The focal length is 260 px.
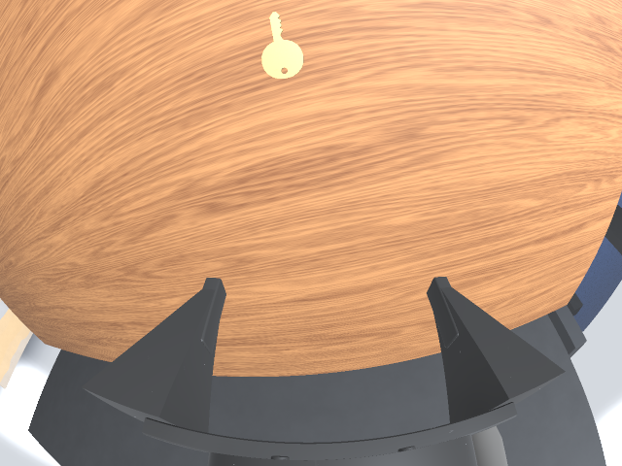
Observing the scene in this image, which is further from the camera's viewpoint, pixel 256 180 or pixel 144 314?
pixel 144 314

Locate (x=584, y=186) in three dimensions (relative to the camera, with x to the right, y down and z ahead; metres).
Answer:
(0.304, -0.051, 0.163)

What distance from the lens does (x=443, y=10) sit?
10.1 cm

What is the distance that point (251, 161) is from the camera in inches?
6.69

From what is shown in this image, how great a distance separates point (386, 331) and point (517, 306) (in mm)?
213

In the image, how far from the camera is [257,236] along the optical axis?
20.9cm

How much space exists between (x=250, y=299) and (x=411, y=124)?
0.730 ft

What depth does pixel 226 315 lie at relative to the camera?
28.0 centimetres

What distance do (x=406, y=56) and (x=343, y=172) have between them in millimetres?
91

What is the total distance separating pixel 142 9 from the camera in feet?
0.32

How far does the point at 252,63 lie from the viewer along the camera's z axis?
13.0 centimetres

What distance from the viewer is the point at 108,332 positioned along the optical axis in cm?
35.3

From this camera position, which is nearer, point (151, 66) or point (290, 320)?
point (151, 66)

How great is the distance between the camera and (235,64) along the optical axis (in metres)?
0.13

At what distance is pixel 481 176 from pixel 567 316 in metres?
1.47

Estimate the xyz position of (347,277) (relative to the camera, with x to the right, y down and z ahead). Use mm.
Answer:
(34, 42, 237)

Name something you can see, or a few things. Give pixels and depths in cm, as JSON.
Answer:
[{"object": "key", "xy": [281, 53], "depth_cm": 12.4}]
